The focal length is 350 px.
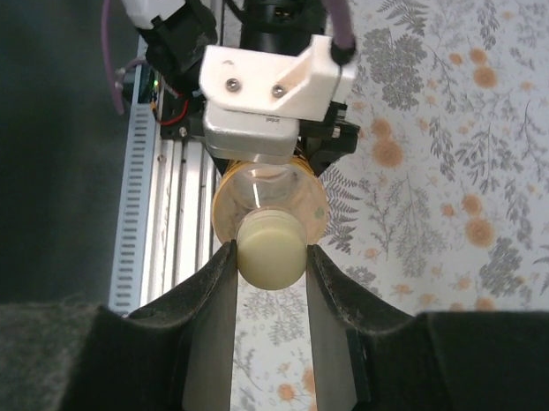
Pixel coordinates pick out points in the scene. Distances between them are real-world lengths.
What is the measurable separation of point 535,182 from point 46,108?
74.8cm

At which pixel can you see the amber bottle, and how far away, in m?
[266,199], 0.171 m

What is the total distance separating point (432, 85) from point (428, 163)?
5.35 inches

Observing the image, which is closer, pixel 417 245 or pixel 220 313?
pixel 220 313

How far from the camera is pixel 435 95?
1.800 ft

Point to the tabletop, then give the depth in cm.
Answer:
(452, 172), 51.5 cm

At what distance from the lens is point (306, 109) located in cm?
14.6

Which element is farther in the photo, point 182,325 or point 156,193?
point 156,193

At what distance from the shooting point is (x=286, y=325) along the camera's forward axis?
0.454 metres

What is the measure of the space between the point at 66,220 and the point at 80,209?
2.4 centimetres

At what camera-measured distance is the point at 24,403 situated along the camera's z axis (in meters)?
0.030

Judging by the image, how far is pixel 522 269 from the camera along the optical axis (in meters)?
0.480

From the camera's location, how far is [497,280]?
0.475 metres

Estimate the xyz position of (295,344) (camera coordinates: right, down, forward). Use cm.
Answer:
(2.7, 18.0, 44.8)

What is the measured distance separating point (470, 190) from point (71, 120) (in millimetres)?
607

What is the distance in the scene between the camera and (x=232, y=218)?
0.172 meters

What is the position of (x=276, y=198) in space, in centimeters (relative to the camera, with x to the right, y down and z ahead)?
(0.1, -0.4, 17.2)

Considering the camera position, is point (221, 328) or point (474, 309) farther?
point (474, 309)

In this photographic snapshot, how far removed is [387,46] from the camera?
571 millimetres
